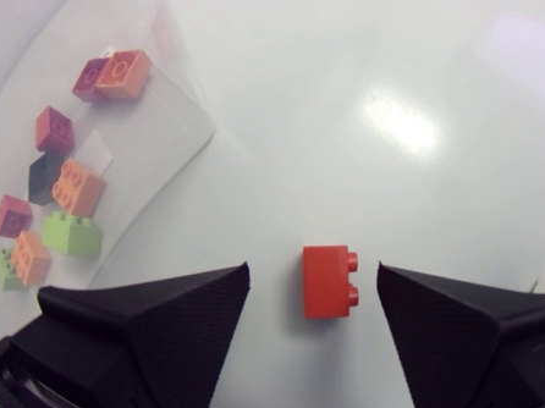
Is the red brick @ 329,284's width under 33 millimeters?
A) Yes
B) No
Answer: A) Yes
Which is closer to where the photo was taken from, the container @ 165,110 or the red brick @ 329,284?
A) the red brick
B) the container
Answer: A) the red brick
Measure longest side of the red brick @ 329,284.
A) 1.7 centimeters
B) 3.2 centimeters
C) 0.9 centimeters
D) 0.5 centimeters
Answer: B) 3.2 centimeters
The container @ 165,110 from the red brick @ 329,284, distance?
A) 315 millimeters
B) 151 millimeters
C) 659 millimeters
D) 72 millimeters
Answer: B) 151 millimeters
